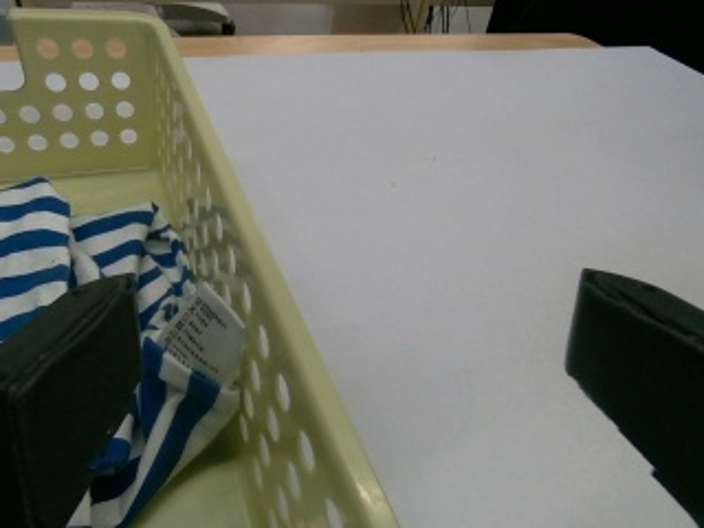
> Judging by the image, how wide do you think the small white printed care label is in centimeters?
About 2.4 centimeters across.
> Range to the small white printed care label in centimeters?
14.1 centimeters from the camera.
